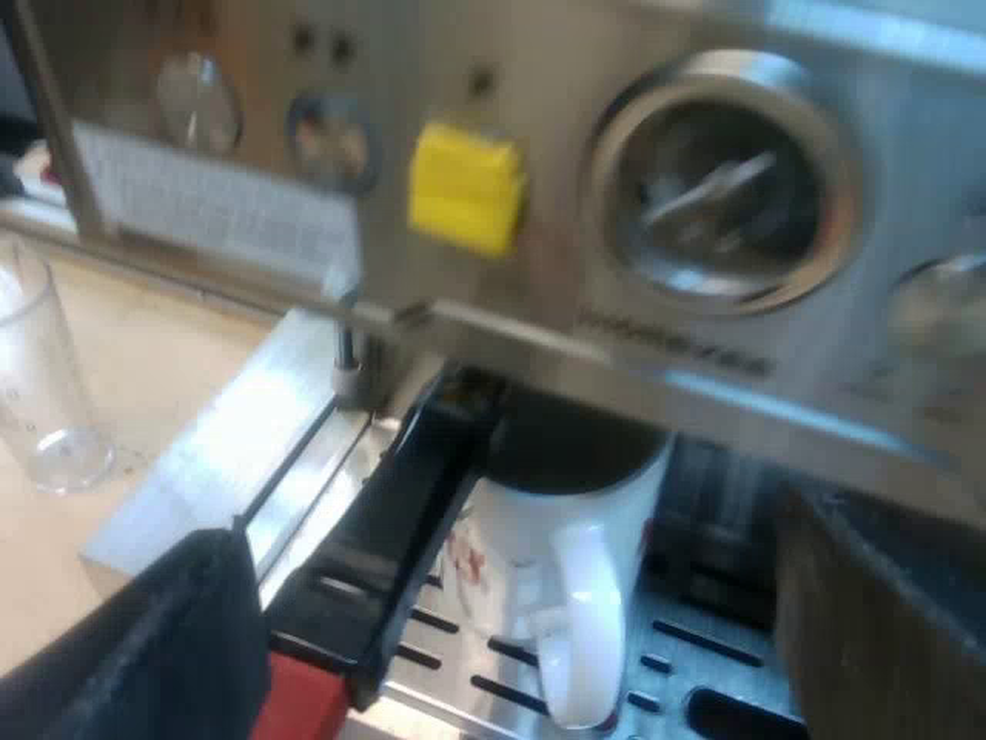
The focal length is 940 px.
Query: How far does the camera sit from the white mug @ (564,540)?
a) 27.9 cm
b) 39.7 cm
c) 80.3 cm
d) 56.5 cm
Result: a
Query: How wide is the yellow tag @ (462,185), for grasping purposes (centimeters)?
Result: 2.1 cm
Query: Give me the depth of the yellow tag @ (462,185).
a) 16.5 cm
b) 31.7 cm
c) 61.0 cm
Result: a
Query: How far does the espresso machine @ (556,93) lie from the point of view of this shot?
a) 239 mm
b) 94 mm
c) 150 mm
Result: c
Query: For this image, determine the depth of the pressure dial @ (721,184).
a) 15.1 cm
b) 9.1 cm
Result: a
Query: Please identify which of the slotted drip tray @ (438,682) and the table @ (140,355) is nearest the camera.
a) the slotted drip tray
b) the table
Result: a
